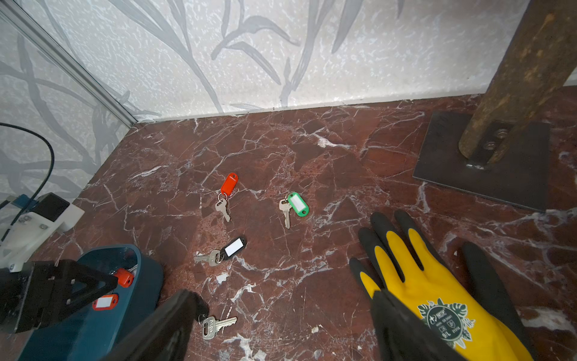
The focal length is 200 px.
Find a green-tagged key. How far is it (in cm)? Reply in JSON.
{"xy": [299, 206], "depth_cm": 34.8}
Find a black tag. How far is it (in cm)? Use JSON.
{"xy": [237, 243], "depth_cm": 34.3}
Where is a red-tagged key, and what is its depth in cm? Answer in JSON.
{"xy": [231, 181], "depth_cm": 41.3}
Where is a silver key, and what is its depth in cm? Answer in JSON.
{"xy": [211, 325], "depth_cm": 29.1}
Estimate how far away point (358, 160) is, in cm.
36.4
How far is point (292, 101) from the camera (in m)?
0.519
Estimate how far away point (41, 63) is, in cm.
54.5
